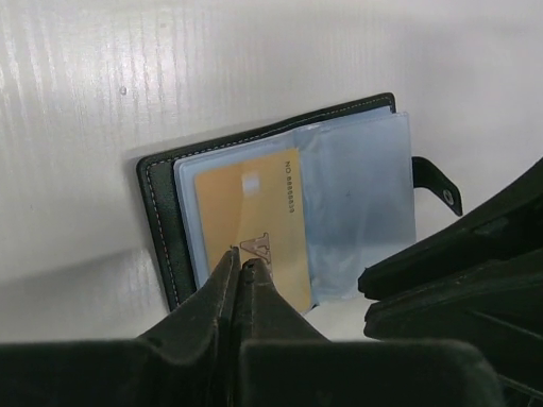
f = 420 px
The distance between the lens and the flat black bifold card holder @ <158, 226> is 164 mm.
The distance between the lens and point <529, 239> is 160 mm.
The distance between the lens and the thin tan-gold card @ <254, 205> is 184 mm.
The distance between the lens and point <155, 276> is 170 mm.
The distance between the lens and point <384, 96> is 238 mm.
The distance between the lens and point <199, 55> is 168 mm.
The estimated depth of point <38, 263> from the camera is 142 mm.
